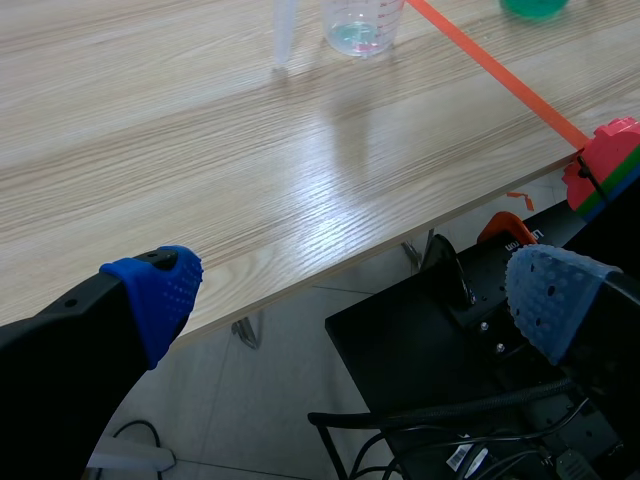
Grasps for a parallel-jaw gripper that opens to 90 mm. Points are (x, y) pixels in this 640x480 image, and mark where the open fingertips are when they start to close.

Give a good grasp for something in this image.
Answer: [[441, 274], [464, 261]]

